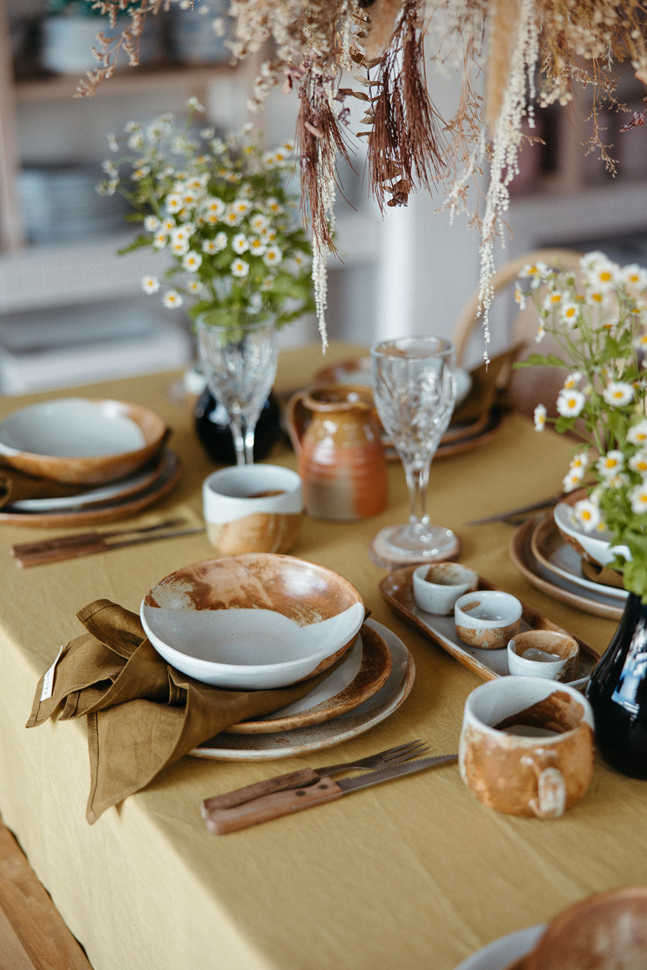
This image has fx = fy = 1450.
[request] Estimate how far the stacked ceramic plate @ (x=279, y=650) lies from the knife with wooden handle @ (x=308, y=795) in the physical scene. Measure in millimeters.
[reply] Close to 190 millimeters.
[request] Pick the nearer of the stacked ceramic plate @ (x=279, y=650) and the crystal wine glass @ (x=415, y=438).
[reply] The stacked ceramic plate sits closer.
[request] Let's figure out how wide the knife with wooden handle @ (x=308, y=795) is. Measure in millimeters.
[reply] Somewhere near 16 millimeters.
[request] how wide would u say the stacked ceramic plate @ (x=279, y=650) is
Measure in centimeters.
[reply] About 23.6 centimeters, judging by the image.
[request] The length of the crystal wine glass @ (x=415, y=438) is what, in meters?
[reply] Approximately 0.228 meters.
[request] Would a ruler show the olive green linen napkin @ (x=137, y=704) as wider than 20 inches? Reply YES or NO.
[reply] NO.
